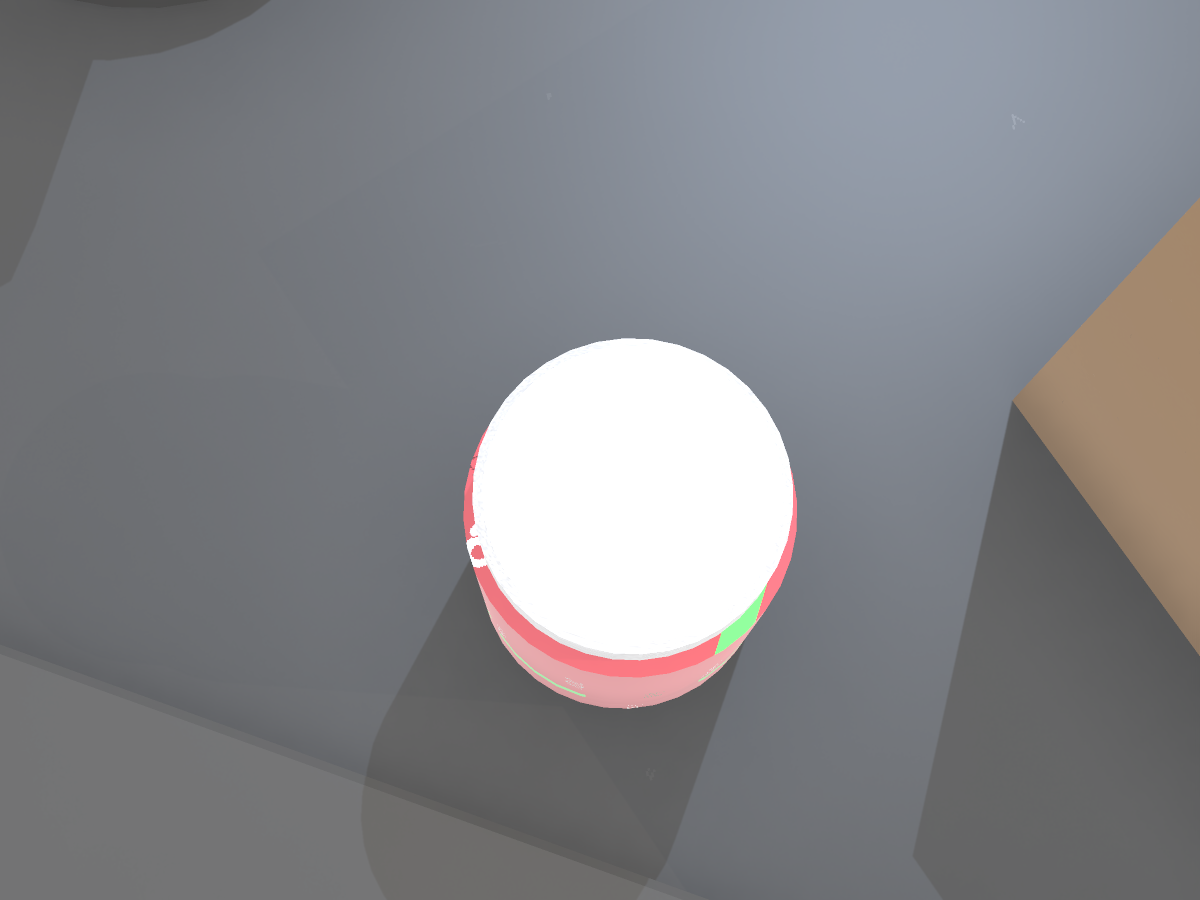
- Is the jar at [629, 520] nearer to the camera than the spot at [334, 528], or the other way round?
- That's the jar at [629, 520].
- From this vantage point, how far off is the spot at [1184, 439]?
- Roughly 0.417m.
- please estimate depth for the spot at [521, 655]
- Approximately 0.448m.
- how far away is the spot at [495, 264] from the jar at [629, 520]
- Around 0.134m.
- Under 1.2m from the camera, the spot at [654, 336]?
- Yes.
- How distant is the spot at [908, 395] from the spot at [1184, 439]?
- Roughly 0.093m.
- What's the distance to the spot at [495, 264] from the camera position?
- Looks like 0.504m.
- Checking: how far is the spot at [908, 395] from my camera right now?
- Estimated at 0.498m.
